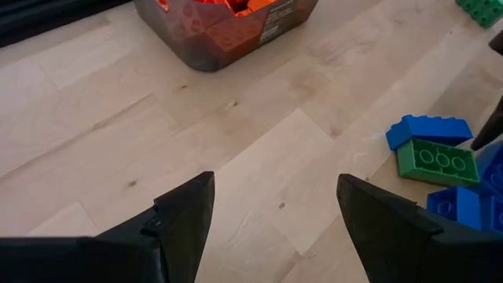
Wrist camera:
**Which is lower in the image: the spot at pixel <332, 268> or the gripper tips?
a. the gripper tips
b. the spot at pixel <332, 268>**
b

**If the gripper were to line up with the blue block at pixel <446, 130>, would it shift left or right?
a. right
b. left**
a

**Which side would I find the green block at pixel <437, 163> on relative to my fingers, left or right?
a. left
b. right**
b

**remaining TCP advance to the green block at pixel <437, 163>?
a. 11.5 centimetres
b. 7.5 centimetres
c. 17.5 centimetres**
a

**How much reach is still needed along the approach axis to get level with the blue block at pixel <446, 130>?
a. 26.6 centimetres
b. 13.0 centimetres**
b

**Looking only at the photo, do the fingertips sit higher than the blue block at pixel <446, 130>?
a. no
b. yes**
a

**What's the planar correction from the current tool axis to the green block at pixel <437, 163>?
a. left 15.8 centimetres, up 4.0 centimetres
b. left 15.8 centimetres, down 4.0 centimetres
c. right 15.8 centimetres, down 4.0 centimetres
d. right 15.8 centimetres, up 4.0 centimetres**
c

